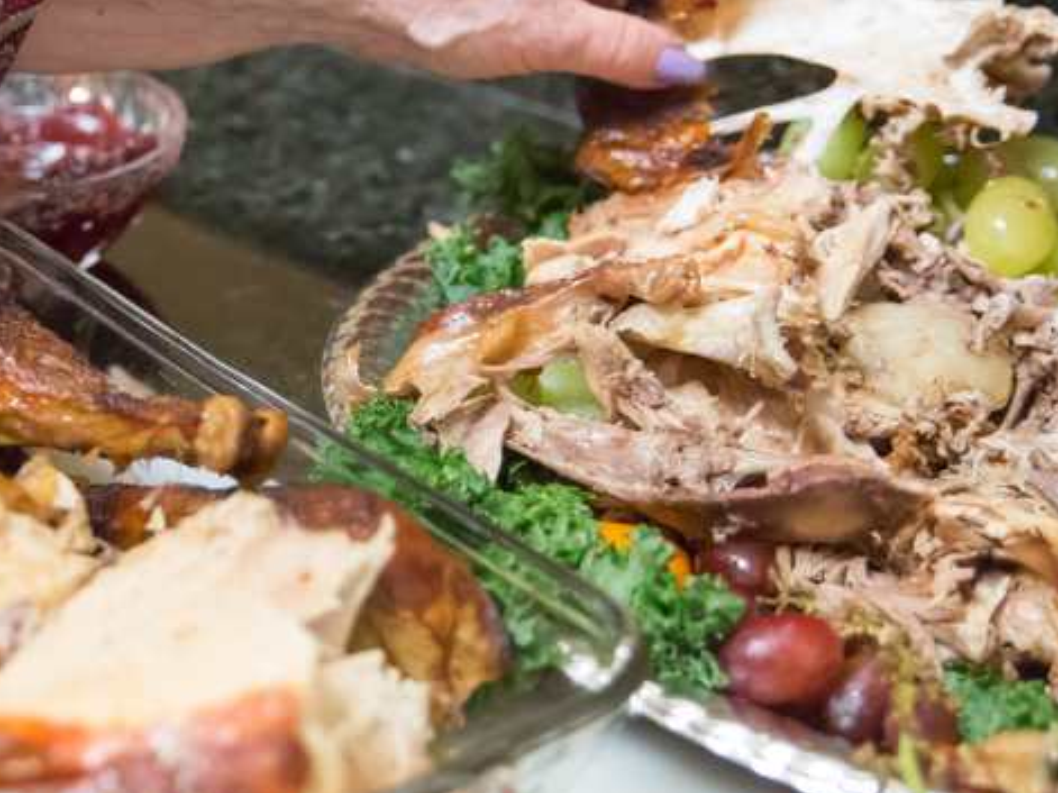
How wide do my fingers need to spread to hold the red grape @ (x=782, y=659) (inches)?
0.9 inches
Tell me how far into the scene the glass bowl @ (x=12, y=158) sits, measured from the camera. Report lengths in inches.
36.8 inches
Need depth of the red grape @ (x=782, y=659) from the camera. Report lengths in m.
0.678 meters
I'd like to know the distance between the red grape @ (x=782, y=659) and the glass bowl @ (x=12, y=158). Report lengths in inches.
14.7 inches
